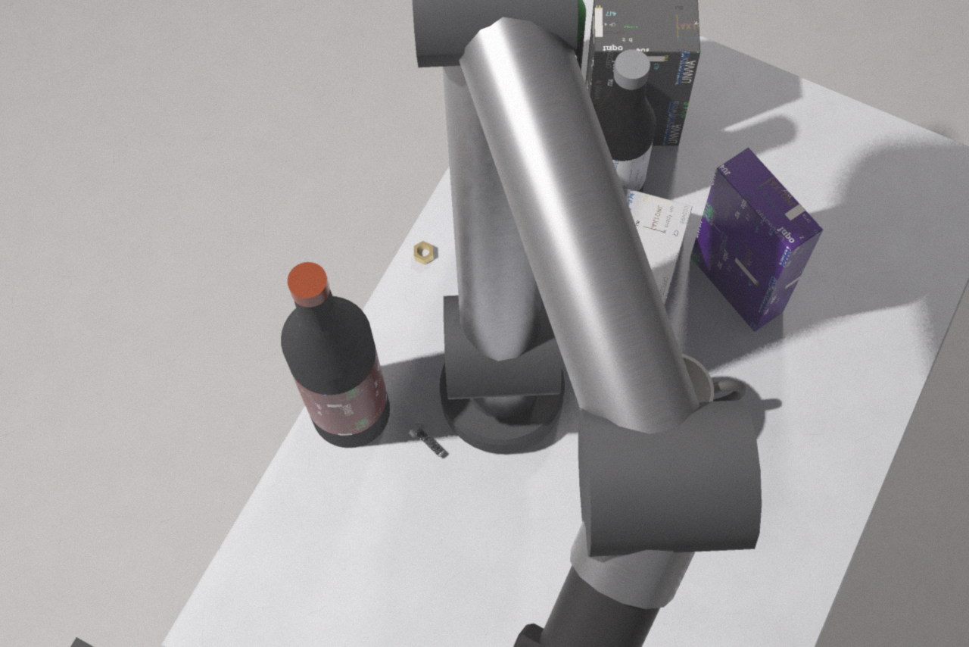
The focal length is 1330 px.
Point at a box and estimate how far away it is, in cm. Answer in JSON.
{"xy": [753, 239], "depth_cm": 118.2}
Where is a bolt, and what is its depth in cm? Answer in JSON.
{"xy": [425, 439], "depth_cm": 125.2}
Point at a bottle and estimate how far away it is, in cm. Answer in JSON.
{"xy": [628, 119], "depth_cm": 119.9}
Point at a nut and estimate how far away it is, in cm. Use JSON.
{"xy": [423, 246], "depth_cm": 133.6}
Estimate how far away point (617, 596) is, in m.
0.789
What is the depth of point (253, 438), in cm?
213.8
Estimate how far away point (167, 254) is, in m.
2.267
